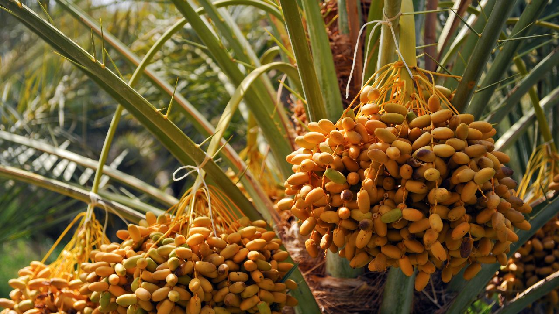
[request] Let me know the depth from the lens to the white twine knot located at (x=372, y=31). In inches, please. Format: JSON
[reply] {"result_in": 39}
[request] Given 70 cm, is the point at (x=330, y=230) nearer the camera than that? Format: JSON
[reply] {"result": false}
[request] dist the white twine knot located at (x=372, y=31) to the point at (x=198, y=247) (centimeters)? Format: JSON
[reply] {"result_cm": 40}
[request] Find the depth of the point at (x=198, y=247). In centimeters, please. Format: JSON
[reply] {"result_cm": 106}
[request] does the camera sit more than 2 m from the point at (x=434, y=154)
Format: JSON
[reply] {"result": false}
